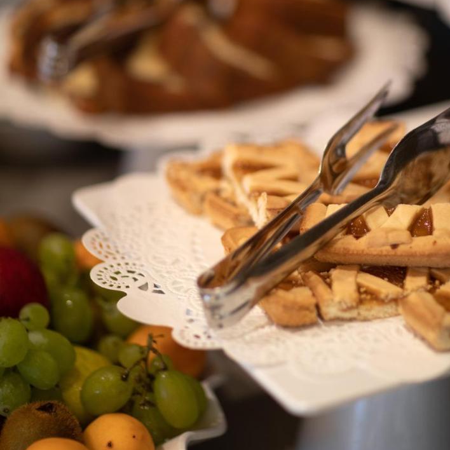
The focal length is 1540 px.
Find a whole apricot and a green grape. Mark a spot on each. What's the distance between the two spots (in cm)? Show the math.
Whole apricot: at (171, 349), depth ≈ 73.7 cm
Green grape: at (176, 398), depth ≈ 69.9 cm
Offset in the image plane ≈ 1.7 cm
Depth offset = 73.7 - 69.9 = 3.8 cm
Straight-line distance = sqrt(offset in the image plane^2 + depth offset^2) = sqrt(1.7^2 + 3.8^2) = 4.2 cm
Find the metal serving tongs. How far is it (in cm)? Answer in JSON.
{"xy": [391, 189], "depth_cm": 70.7}
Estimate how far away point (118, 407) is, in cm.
70.0
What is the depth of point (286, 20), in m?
1.074
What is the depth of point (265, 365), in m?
0.634
